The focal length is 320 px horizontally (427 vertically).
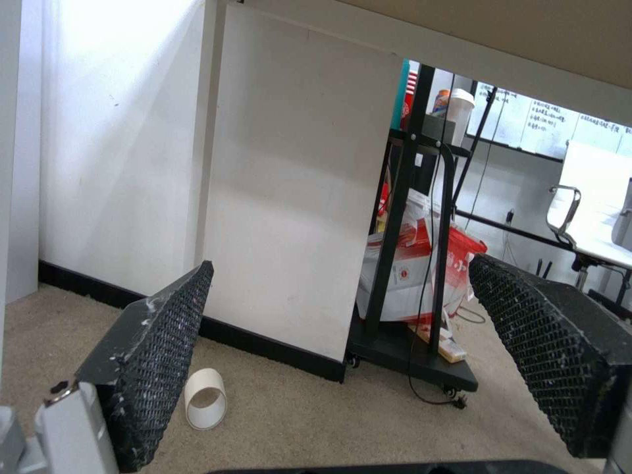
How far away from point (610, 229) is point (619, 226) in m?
0.061

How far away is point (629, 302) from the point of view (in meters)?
2.410

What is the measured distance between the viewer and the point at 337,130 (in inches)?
30.26

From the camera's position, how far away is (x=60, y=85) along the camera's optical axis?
78.5cm

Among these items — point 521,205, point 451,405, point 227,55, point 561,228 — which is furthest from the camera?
point 521,205

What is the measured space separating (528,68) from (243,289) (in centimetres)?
74.6

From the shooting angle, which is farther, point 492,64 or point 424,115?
point 424,115

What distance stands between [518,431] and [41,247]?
55.95 inches

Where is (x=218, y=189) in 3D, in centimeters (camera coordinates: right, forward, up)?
(-24.6, 81.3, 10.0)

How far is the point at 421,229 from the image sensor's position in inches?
42.01

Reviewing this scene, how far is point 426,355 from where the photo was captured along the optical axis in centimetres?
95.5

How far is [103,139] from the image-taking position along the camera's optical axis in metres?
0.818

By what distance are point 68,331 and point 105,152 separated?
35.0 centimetres

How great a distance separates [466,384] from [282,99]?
77.7 centimetres

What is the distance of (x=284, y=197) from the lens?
805 mm

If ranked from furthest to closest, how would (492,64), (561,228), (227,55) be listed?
1. (561,228)
2. (227,55)
3. (492,64)

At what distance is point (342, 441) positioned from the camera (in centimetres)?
72.8

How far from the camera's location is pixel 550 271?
2.586 meters

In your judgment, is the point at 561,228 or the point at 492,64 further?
the point at 561,228

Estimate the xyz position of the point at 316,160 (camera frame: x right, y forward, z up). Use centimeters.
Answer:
(0.6, 78.4, 15.0)

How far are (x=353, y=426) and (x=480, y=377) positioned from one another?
603 millimetres

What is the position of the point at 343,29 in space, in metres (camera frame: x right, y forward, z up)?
(0.058, 0.642, 0.322)
